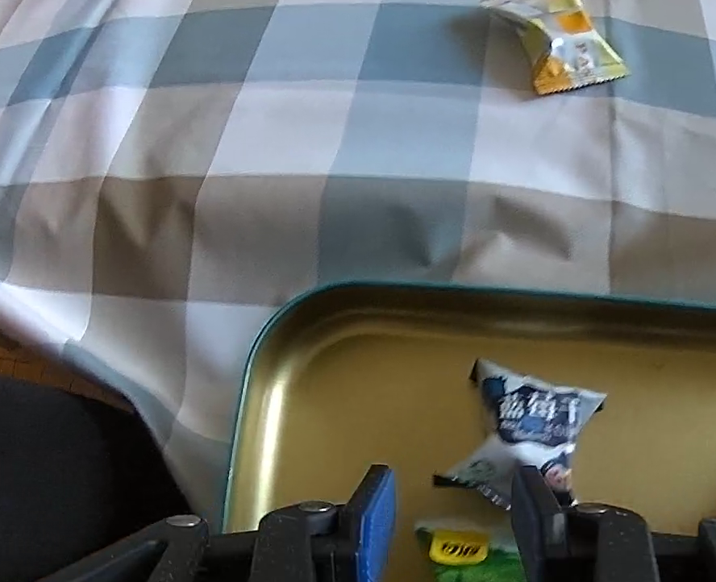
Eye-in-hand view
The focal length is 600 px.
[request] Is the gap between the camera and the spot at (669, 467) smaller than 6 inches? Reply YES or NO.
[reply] NO
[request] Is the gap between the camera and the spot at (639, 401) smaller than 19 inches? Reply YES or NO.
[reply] YES
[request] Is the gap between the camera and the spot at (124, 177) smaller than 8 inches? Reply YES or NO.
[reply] NO
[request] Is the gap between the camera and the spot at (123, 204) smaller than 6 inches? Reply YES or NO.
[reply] NO
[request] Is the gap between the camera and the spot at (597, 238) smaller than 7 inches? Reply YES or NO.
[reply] NO
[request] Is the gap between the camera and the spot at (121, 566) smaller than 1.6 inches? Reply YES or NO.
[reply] NO
